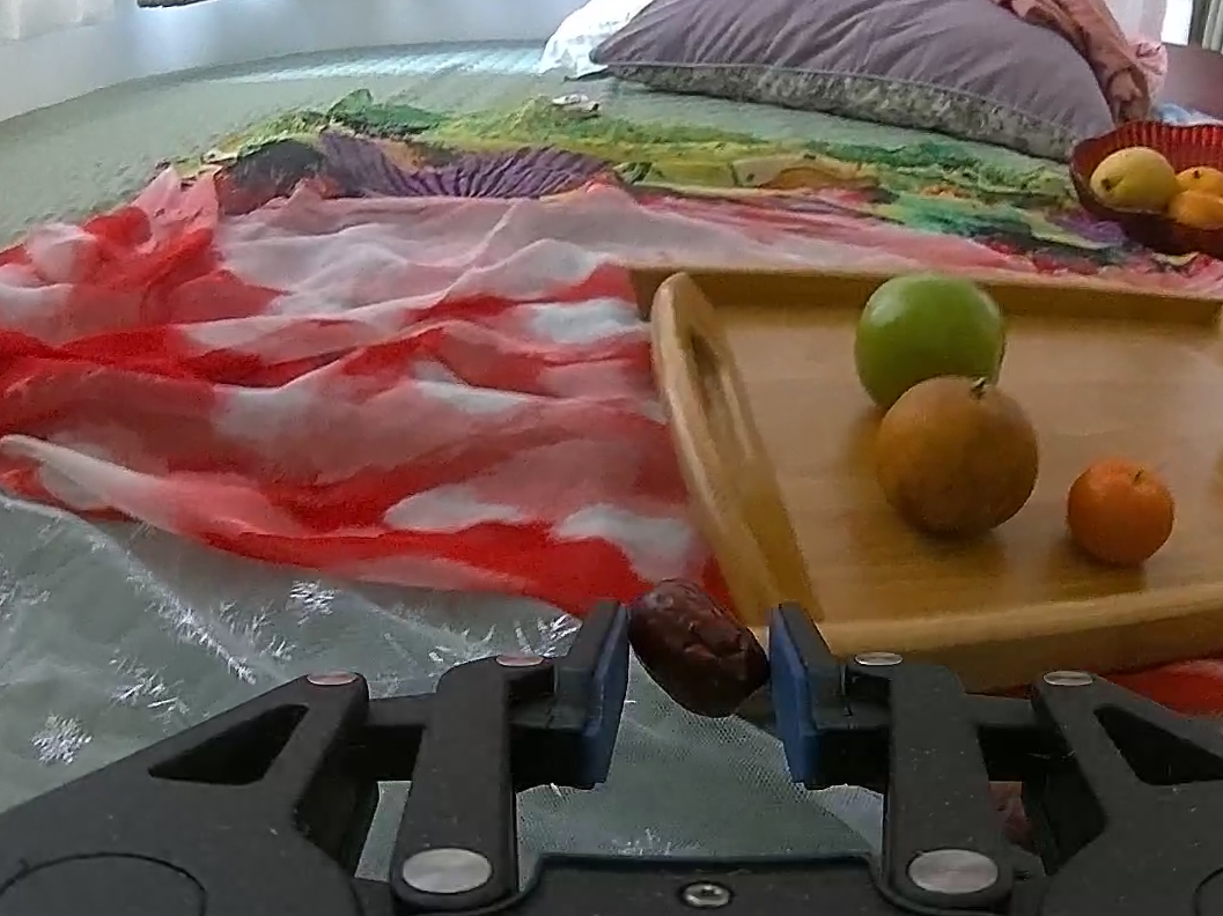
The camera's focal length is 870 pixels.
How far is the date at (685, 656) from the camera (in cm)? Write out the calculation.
True size ≈ 1.7 cm
Opposite edges: (657, 685), (730, 612)
Size in the image = √((730 - 657)² + (685 - 612)²) = 103 px
Depth = focal length · true size / size in the image = 870 · 1.7 / 103 = 14.4 cm
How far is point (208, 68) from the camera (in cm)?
140.8
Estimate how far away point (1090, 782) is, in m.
0.07
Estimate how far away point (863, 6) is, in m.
0.98
